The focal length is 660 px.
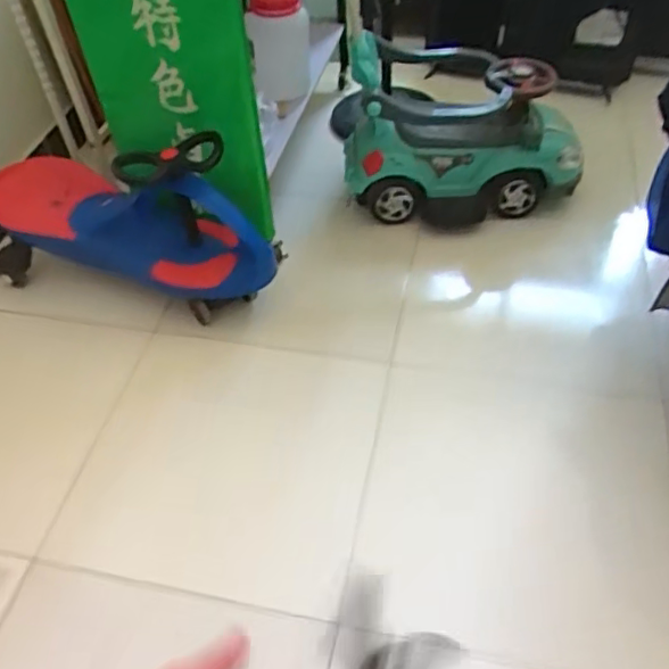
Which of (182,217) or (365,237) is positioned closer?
(182,217)

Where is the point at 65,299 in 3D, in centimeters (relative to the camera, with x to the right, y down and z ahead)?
(-70.3, -9.1, 173.3)

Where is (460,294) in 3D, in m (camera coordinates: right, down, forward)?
(0.373, -0.120, 1.970)

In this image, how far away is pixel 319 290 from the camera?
1657 mm

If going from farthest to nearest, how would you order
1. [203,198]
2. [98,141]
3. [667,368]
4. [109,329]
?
[98,141] → [109,329] → [203,198] → [667,368]

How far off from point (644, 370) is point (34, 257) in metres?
1.50

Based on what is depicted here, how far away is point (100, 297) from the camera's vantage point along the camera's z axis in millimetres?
1700

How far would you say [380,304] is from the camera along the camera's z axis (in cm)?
158.7

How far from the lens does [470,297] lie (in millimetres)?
1955

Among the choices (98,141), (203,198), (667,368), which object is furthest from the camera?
(98,141)

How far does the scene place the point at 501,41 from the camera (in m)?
2.07

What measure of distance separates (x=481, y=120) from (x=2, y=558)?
139.6 centimetres

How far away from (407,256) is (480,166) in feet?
0.98

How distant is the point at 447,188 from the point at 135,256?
804mm

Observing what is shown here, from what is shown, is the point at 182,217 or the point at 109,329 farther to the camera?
the point at 109,329

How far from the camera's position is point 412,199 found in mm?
1715

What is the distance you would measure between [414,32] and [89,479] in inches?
64.09

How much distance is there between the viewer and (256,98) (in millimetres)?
1523

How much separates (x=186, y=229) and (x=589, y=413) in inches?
39.04

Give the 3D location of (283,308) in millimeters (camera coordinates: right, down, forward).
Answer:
(-128, -65, 1673)

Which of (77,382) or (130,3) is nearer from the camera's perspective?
(130,3)

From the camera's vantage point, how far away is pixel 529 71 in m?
1.53

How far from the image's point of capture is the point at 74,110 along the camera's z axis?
1.98m
